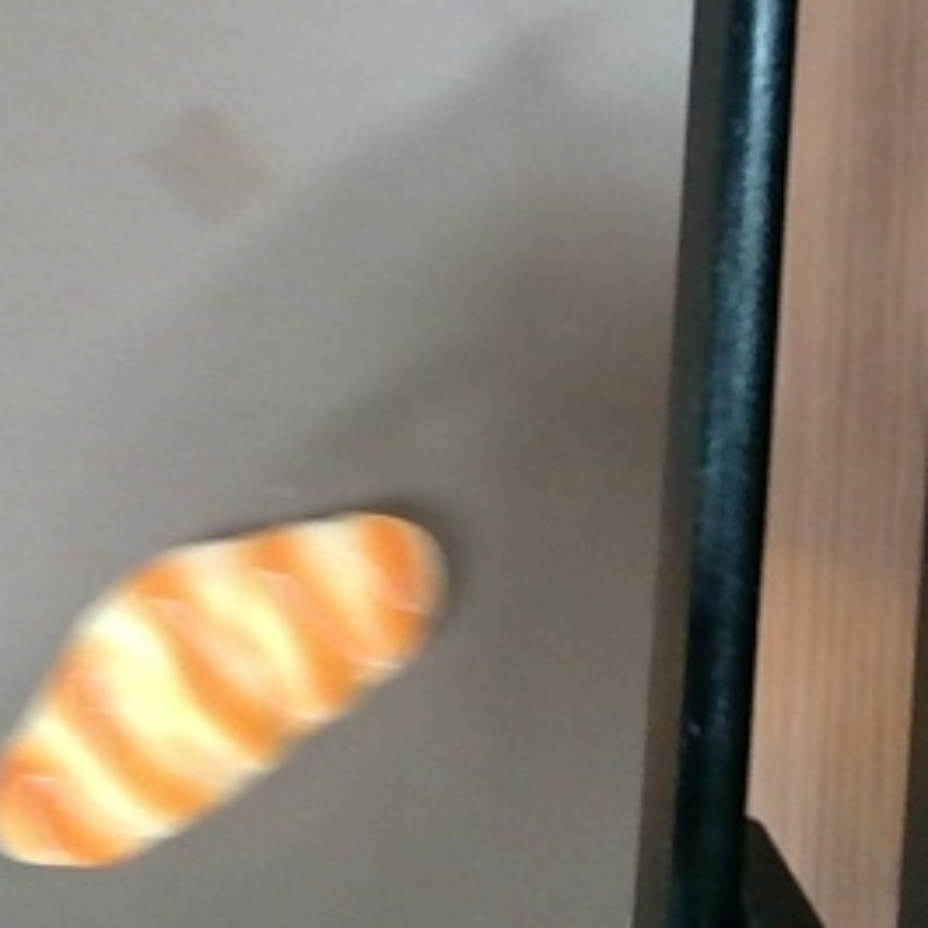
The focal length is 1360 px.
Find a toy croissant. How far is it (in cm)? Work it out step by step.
Pixel: (211, 681)
Edges: (126, 580), (273, 768)
Apparent size = √((273 − 126)² + (768 − 580)²) = 239 px
Physical size ≈ 6.7 cm
Depth = focal length × physical size ÷ apparent size = 1360 × 6.7 ÷ 239 = 38.1 cm
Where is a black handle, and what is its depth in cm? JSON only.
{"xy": [733, 439], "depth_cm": 12.6}
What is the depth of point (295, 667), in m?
0.377
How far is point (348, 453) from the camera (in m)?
0.387
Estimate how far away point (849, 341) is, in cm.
18.5
